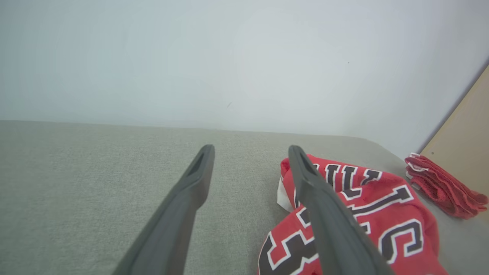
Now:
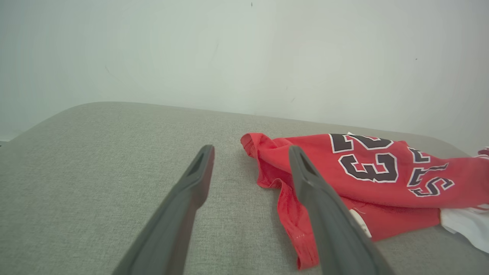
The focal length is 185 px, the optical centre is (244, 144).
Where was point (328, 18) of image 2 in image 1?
[265, 22]
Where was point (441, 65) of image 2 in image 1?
[370, 78]
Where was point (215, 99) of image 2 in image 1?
[136, 106]
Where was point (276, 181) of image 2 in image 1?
hidden
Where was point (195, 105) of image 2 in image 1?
[110, 113]
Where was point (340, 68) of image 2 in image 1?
[279, 76]
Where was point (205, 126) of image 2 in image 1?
[98, 154]
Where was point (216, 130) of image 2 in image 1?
[112, 160]
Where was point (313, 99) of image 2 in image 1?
[253, 108]
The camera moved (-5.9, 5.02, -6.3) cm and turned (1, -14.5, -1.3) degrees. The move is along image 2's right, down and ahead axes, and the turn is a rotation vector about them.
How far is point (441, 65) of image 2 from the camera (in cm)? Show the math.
Same point in image 1: (370, 78)
Lens distortion: too large to triangulate
Depth ≈ 59.8 cm
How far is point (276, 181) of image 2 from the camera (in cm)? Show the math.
Same point in image 1: hidden, so can't triangulate
Depth ≈ 23.0 cm
